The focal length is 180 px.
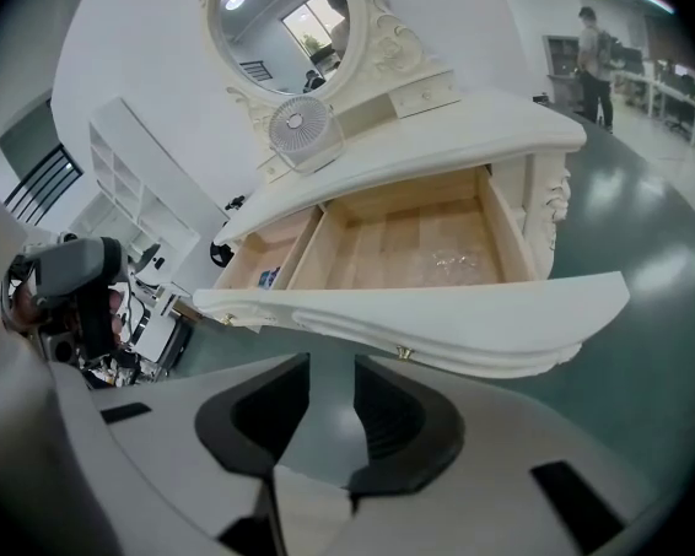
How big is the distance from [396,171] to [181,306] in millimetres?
2710

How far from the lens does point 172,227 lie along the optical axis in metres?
1.17

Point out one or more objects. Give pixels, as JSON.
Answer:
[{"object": "small brass knob", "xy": [404, 351]}]

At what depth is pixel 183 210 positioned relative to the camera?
2.889 ft

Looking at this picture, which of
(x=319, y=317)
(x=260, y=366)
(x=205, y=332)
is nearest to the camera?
(x=260, y=366)

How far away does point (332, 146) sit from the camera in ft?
1.21

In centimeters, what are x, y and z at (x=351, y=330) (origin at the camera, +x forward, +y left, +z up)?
(20.5, -0.5, -6.0)

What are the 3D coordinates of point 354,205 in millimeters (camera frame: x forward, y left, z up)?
(417, -17, 170)

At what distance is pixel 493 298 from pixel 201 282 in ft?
4.39

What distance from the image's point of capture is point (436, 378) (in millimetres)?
79

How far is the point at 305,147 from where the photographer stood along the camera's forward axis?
33.8 cm

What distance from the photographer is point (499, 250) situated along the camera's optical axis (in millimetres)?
227

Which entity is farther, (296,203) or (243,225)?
(243,225)

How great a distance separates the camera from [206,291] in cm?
41.3

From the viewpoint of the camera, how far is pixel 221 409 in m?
0.05

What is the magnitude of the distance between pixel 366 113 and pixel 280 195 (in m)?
0.34

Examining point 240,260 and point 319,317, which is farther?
point 240,260

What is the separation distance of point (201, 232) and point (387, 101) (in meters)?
1.24
